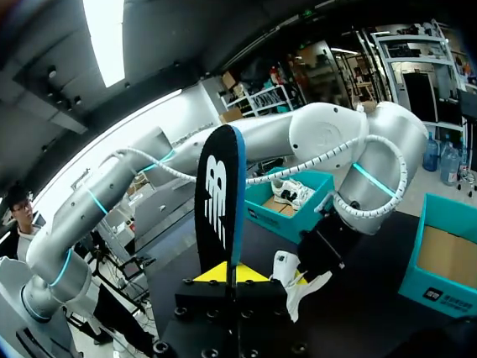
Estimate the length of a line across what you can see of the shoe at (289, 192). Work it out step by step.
Actual span ≈ 11.4 cm
Edge pixels: (285, 203), (295, 181)
Span in pixels = √((295 − 285)² + (203 − 181)²) = 24 px
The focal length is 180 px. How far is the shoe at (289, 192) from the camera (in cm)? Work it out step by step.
Distance = focal length × actual span ÷ span in pixels = 180 × 11.4 ÷ 24 = 85.5 cm
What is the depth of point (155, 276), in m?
0.85
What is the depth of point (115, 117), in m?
3.49
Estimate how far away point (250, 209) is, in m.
0.80
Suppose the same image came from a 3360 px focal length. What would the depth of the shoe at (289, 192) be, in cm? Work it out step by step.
Distance = focal length × actual span ÷ span in pixels = 3360 × 11.4 ÷ 24 = 1596.0 cm
